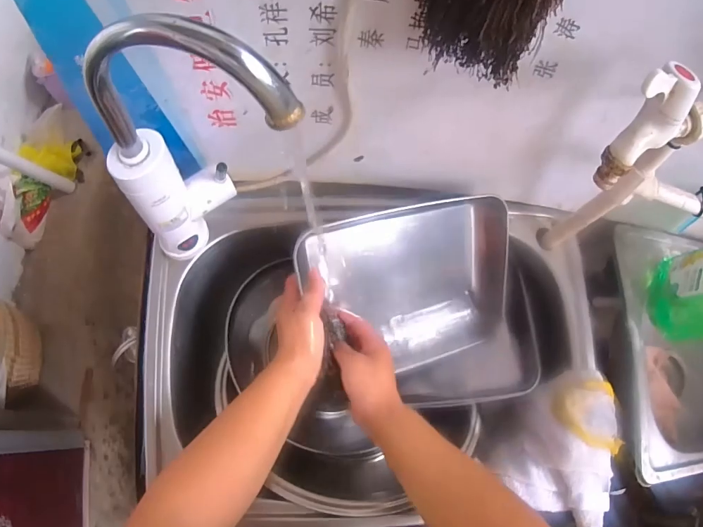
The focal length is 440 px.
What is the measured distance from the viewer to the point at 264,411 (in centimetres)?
36.7

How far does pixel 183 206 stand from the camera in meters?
0.387

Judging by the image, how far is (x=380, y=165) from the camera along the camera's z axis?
18.64 inches

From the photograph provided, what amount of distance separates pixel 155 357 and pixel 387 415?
25.4 centimetres

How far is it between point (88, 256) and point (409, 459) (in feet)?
4.510

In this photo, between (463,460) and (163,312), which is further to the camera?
(163,312)

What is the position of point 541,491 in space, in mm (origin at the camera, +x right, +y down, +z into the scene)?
(218, 247, 405)

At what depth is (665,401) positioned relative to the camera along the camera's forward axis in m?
0.566

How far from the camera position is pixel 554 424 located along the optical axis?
44.0cm

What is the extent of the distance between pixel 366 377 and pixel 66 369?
1256mm

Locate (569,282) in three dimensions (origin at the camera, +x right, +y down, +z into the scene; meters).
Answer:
(0.276, 0.017, 0.501)

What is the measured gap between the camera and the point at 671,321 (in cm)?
50.1

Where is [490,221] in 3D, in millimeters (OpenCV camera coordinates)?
(168, -54, 508)

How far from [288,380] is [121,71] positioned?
33.0cm

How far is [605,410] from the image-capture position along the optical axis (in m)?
0.431

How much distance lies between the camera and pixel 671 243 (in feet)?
1.876

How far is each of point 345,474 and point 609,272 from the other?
1.623ft

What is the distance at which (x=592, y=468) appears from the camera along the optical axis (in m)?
0.399

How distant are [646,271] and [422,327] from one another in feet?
1.184
